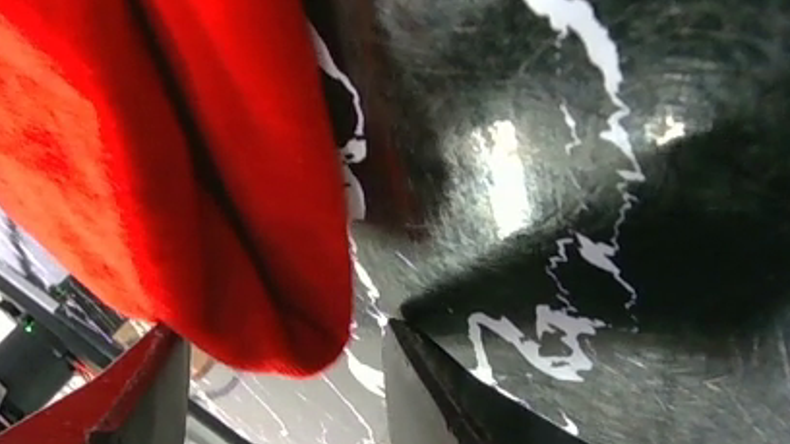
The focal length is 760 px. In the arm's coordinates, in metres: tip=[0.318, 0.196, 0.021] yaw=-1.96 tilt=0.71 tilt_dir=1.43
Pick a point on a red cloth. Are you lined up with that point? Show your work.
Red cloth: at (142, 123)
Spot straight below the gripper: (285, 332)
Error right in the picture ≈ -0.024 m
Error up in the picture ≈ 0.050 m
Picture right, in the arm's axes = (cos(yaw), sin(yaw)) = (cos(-1.96), sin(-1.96)) = (-0.379, -0.925)
Picture up, in the arm's axes = (-sin(yaw), cos(yaw)) = (0.925, -0.379)
Move = error right * picture right + error up * picture up = -0.024 * (-0.379, -0.925) + 0.050 * (0.925, -0.379) = (0.055, 0.003) m
Goal = tip + move = (0.318, 0.196) + (0.055, 0.003) = (0.373, 0.199) m
Length of the move = sqrt(0.055^2 + 0.003^2) = 0.055 m
Lined up (within 0.02 m)? 0.055 >= 0.02, so no
